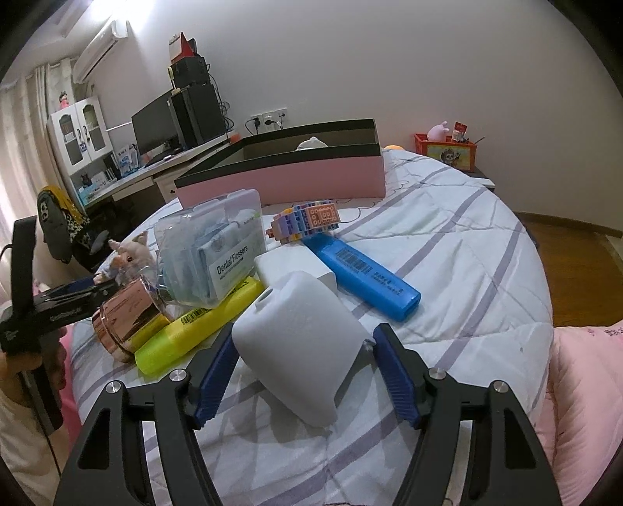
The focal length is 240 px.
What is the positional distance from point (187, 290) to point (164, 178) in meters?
1.269

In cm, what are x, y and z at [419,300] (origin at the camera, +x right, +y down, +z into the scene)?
(6.3, 1.9, 12.3)

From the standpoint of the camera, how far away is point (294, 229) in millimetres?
170

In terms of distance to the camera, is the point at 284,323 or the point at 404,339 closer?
the point at 284,323

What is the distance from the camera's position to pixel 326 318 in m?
0.096

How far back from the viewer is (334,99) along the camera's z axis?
111.3cm

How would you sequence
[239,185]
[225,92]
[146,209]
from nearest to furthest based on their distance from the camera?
1. [239,185]
2. [225,92]
3. [146,209]

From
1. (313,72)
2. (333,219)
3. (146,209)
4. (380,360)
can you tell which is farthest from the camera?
(146,209)

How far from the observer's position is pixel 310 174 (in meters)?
0.245

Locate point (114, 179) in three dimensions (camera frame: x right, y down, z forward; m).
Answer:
(-1.765, -0.802, 1.571)

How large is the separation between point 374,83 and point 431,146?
477mm

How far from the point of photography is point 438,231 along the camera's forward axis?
0.569 ft

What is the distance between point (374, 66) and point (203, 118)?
3.287 ft

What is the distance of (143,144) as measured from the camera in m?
1.339

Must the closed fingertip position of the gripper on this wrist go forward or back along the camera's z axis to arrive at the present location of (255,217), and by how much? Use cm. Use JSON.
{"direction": "forward", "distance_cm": 3.8}

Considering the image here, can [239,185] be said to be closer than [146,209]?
Yes

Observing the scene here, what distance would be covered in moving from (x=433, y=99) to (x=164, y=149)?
6.106 ft

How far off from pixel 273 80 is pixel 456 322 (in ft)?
4.968

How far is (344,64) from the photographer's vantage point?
0.955 metres

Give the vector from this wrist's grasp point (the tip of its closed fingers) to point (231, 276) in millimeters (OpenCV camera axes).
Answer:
(-49, -30, 19)

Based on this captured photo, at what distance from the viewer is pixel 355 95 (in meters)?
1.072

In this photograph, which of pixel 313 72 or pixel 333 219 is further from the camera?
pixel 313 72

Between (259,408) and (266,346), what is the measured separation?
4.2 cm

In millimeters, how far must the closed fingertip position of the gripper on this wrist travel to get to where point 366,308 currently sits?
36

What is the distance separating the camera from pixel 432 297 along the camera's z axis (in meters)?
0.127

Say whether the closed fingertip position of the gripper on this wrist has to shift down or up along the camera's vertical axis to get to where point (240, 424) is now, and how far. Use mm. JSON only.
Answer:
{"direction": "down", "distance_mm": 37}

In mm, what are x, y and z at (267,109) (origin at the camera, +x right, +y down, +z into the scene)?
(-238, -956, 1226)
